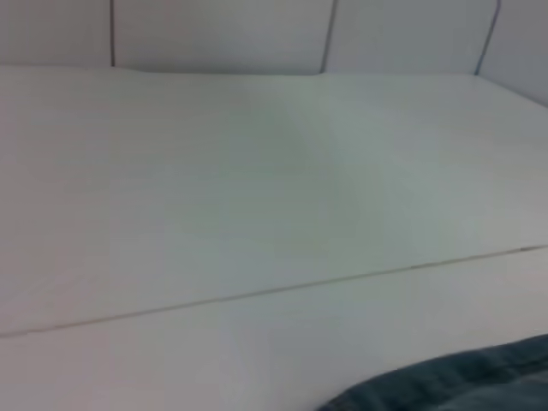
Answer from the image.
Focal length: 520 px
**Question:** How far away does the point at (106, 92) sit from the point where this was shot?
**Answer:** That's 765 millimeters.

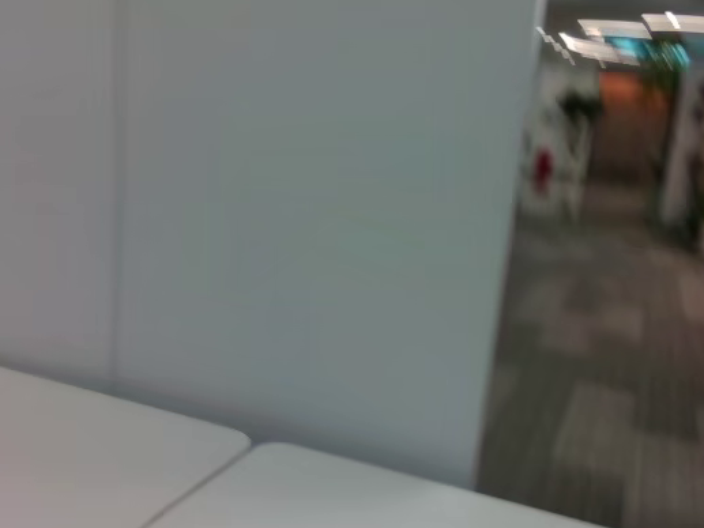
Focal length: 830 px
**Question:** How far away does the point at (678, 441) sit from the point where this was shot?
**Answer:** That's 2401 millimeters.

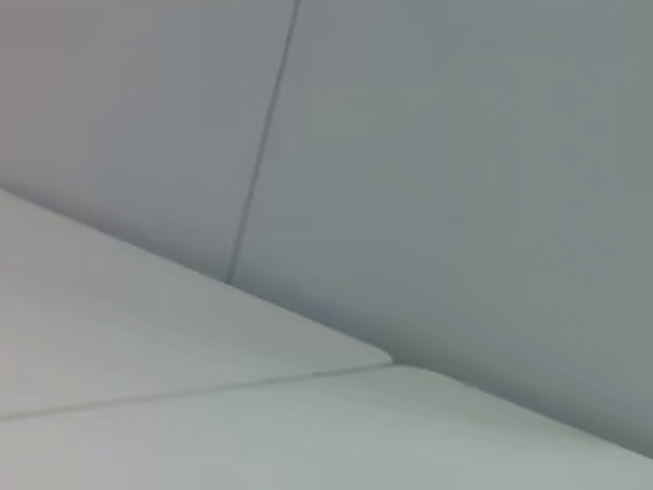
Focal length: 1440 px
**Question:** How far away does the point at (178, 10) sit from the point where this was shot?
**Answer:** That's 1213 millimeters.

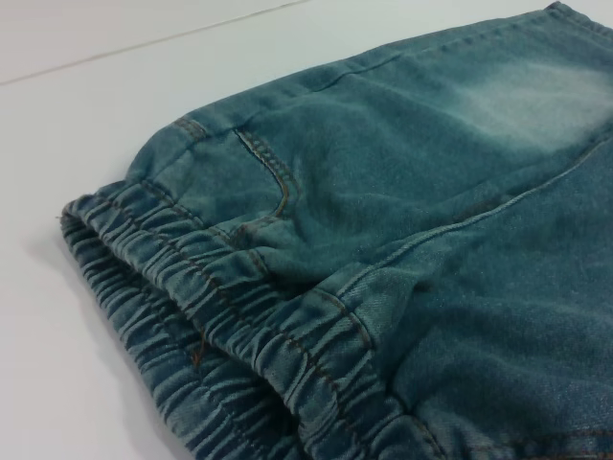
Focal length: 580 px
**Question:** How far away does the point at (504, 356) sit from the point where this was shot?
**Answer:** That's 235 millimeters.

